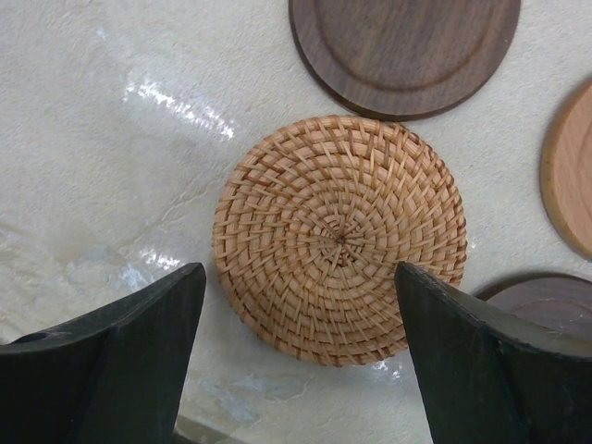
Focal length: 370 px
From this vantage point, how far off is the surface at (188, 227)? around 158 mm
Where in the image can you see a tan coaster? (573, 176)
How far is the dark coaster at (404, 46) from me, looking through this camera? around 142 mm
